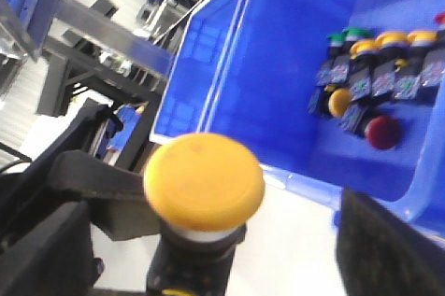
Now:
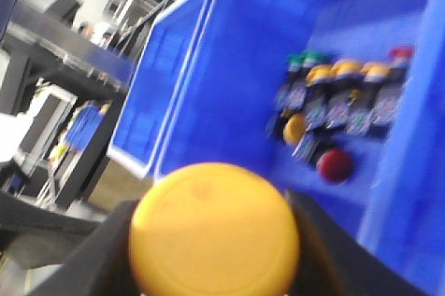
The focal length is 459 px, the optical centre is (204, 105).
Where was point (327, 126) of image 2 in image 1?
[373, 95]
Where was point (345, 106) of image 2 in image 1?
[391, 74]
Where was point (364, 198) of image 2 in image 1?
[413, 161]
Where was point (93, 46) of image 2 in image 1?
[135, 37]
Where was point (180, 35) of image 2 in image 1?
[217, 26]
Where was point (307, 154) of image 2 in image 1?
[353, 123]
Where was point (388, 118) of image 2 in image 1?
[438, 78]
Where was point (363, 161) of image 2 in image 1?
[412, 125]
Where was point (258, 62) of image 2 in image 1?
[299, 40]
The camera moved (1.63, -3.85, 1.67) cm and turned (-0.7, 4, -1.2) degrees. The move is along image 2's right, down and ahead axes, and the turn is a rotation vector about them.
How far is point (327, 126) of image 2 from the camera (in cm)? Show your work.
Match in image 1: (373, 95)
Lens distortion: small
With the camera's turn undone = (373, 95) rotated by (0.7, -4, 1.2) degrees = (338, 93)
Disparity in y = 93 - 126 = -33 px
Pixels from centre = 93 - 105 = -12 px
Depth = (focal length * move down - pixels from centre * move ahead) / disparity = (459 * (-3.85) - (-12) * 1.67) / (-33) = (-1767.15 - (-20.04)) / (-33) = -1747.11 / (-33) = 52.9 cm
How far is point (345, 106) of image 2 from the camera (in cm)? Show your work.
Match in image 1: (391, 74)
Lens distortion: small
With the camera's turn undone = (391, 74) rotated by (0.7, -4, 1.2) degrees = (355, 73)
Disparity in y = 73 - 106 = -33 px
Pixels from centre = 73 - 105 = -32 px
Depth = (focal length * move down - pixels from centre * move ahead) / disparity = (459 * (-3.85) - (-32) * 1.67) / (-33) = (-1767.15 - (-53.44)) / (-33) = -1713.71 / (-33) = 51.9 cm
